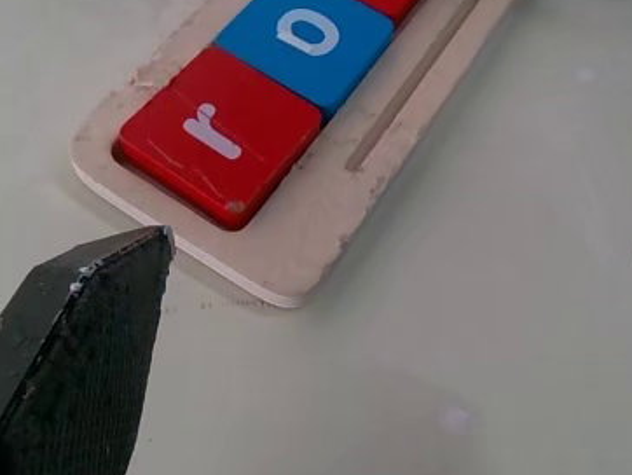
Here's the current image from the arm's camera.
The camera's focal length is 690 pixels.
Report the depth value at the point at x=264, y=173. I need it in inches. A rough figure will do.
around 5 inches
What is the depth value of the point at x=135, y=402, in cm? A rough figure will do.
around 9 centimetres
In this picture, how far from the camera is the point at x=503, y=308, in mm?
around 143 millimetres
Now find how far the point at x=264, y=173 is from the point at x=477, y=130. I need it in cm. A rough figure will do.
around 6 centimetres
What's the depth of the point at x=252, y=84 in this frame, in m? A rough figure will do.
around 0.15 metres
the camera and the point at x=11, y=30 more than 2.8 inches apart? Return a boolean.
true
